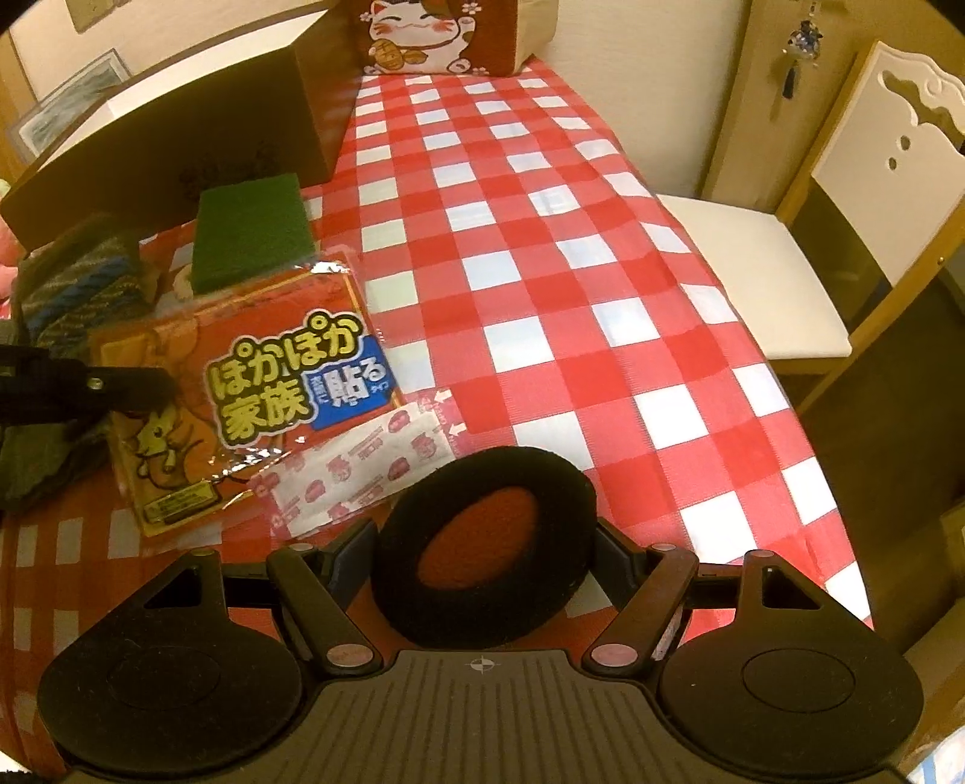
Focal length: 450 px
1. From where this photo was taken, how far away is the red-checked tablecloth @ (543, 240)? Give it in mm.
244 millimeters, roughly.
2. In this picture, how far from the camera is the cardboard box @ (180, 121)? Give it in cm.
Estimated at 21.0 centimeters.
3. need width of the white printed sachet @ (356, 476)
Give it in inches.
I'd say 1.2 inches.
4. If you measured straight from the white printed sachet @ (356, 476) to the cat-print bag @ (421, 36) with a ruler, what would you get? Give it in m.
approx 0.462 meters
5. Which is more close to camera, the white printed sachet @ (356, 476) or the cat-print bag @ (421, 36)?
The white printed sachet, it seems.
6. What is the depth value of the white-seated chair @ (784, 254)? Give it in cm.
That's 70.4 centimeters.
